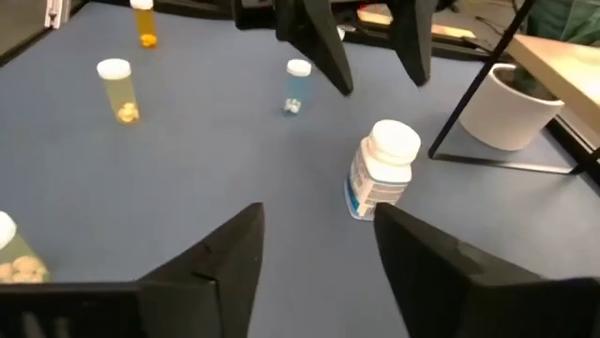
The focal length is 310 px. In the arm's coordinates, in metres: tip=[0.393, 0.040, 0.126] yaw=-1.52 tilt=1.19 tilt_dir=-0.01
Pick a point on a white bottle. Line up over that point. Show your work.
White bottle: at (380, 175)
Where the gripper would land: below the image
Gap right in the image ≈ 0.065 m
Gap up in the image ≈ 0.102 m
Image right, in the arm's axes = (cos(yaw), sin(yaw)) = (cos(-1.52), sin(-1.52)) = (0.051, -0.999)
Image up, in the arm's axes = (-sin(yaw), cos(yaw)) = (0.999, 0.051)
Move = gap right × image right + gap up × image up = 0.065 × (0.051, -0.999) + 0.102 × (0.999, 0.051) = (0.105, -0.060) m
Target = tip + move = (0.393, 0.040) + (0.105, -0.060) = (0.498, -0.020) m
Distance to move = √(0.105² + (-0.060)²) = 0.121 m
Lined up before moving (within 0.02 m)? 0.121 ≥ 0.02, so no
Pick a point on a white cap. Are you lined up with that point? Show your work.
White cap: at (298, 66)
Where the gripper would land: below the image
Gap right in the image ≈ -0.001 m
Gap up in the image ≈ 0.255 m
Image right, in the arm's axes = (cos(yaw), sin(yaw)) = (cos(-1.52), sin(-1.52)) = (0.051, -0.999)
Image up, in the arm's axes = (-sin(yaw), cos(yaw)) = (0.999, 0.051)
Move = gap right × image right + gap up × image up = -0.001 × (0.051, -0.999) + 0.255 × (0.999, 0.051) = (0.255, 0.014) m
Target = tip + move = (0.393, 0.040) + (0.255, 0.014) = (0.648, 0.054) m
Distance to move = √(0.255² + 0.014²) = 0.255 m
Lined up (within 0.02 m)? 0.255 ≥ 0.02, so no
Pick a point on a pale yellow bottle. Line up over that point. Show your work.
Pale yellow bottle: at (113, 67)
Where the gripper would land: below the image
Gap right in the image ≈ -0.175 m
Gap up in the image ≈ 0.202 m
Image right, in the arm's axes = (cos(yaw), sin(yaw)) = (cos(-1.52), sin(-1.52)) = (0.051, -0.999)
Image up, in the arm's axes = (-sin(yaw), cos(yaw)) = (0.999, 0.051)
Move = gap right × image right + gap up × image up = -0.175 × (0.051, -0.999) + 0.202 × (0.999, 0.051) = (0.193, 0.185) m
Target = tip + move = (0.393, 0.040) + (0.193, 0.185) = (0.586, 0.225) m
Distance to move = √(0.193² + 0.185²) = 0.267 m
Lined up before moving (within 0.02 m)? 0.267 ≥ 0.02, so no
